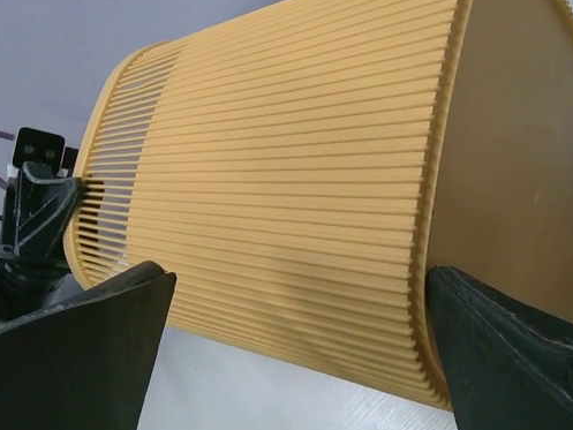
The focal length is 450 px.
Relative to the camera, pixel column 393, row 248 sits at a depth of 13.5 cm.
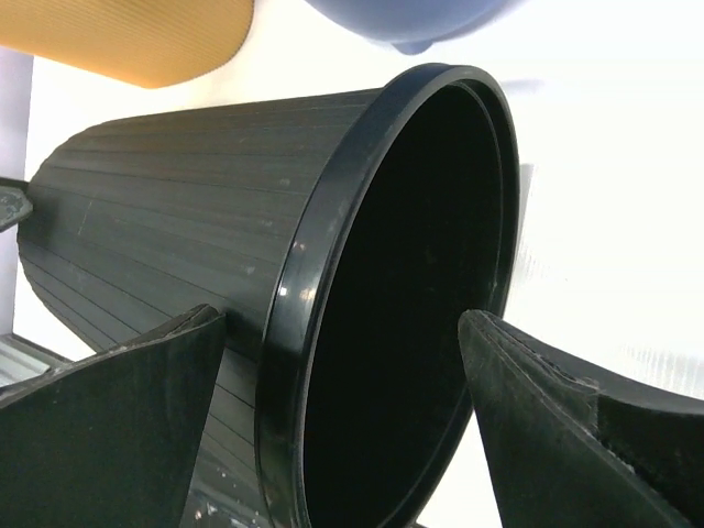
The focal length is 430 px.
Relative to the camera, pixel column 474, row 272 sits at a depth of 25.9 cm.
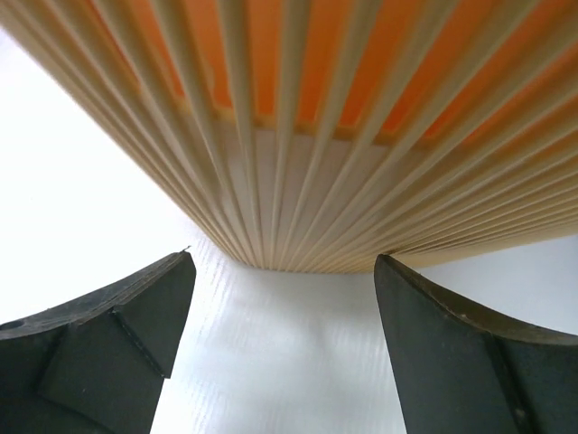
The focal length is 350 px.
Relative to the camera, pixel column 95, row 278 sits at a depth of 23.3 cm.
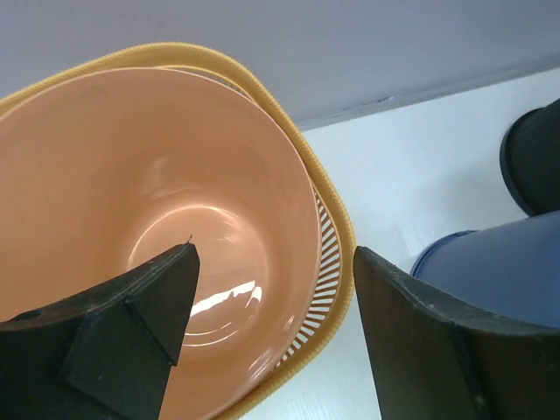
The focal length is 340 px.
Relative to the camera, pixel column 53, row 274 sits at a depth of 26.3 cm.
